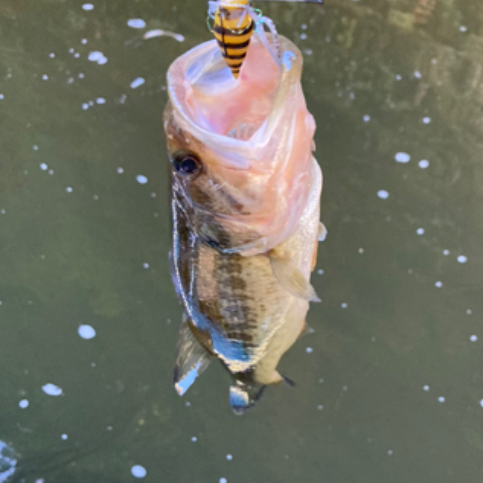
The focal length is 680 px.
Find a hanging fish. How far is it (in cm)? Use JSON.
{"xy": [243, 212], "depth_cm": 34.2}
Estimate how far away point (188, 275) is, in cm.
39.5
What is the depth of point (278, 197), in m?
0.34
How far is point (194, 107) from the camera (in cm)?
31.3
